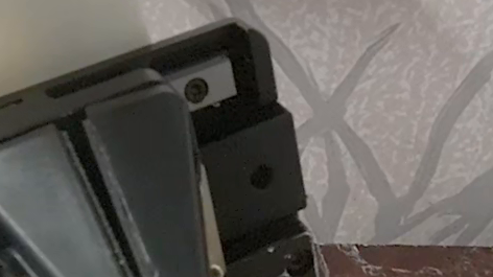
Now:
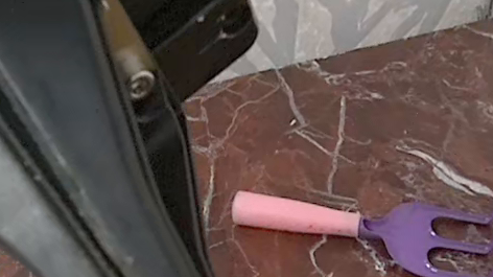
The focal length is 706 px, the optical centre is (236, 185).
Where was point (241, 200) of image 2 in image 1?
out of view
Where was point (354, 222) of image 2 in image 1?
out of view
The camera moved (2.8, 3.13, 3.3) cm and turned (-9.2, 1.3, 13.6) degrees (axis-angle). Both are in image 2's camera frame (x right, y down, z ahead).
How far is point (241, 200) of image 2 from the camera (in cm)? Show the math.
Match in image 1: out of view, so can't triangulate
Depth ~ 57.3 cm
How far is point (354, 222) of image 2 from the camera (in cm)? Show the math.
Match in image 1: out of view, so can't triangulate
Depth ~ 55.1 cm
